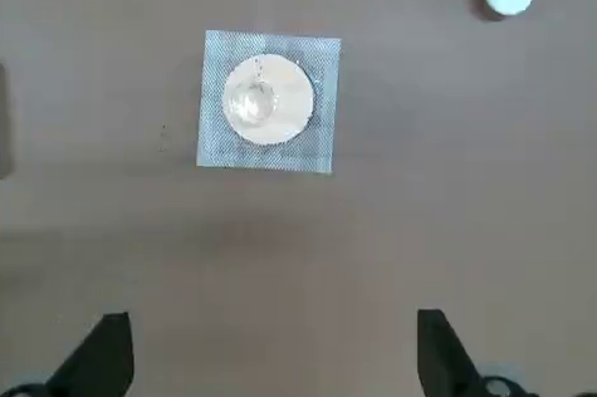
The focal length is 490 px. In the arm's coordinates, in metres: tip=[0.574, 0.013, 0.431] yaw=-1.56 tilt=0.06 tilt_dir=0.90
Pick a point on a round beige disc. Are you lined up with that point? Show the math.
Round beige disc: at (269, 91)
Going straight down, the gripper lands at: (316, 161)
Gap right in the image: about -0.038 m
Gap up in the image: about 0.080 m
Image right, in the arm's axes = (cos(yaw), sin(yaw)) = (cos(-1.56), sin(-1.56)) = (0.011, -1.000)
Image up, in the arm's axes = (-sin(yaw), cos(yaw)) = (1.000, 0.011)
Move = gap right * image right + gap up * image up = -0.038 * (0.011, -1.000) + 0.080 * (1.000, 0.011) = (0.080, 0.039) m
Target = tip + move = (0.574, 0.013) + (0.080, 0.039) = (0.654, 0.052) m
Distance to move = sqrt(0.080^2 + 0.039^2) = 0.089 m
Lined up (within 0.02 m)? 0.089 >= 0.02, so no
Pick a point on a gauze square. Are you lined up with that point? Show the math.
Gauze square: at (221, 148)
Going straight down, the gripper lands at: (316, 161)
Gap right in the image: about -0.085 m
Gap up in the image: about 0.027 m
Image right, in the arm's axes = (cos(yaw), sin(yaw)) = (cos(-1.56), sin(-1.56)) = (0.011, -1.000)
Image up, in the arm's axes = (-sin(yaw), cos(yaw)) = (1.000, 0.011)
Move = gap right * image right + gap up * image up = -0.085 * (0.011, -1.000) + 0.027 * (1.000, 0.011) = (0.026, 0.085) m
Target = tip + move = (0.574, 0.013) + (0.026, 0.085) = (0.600, 0.098) m
Distance to move = sqrt(0.026^2 + 0.085^2) = 0.089 m
Lined up (within 0.02 m)? 0.089 >= 0.02, so no
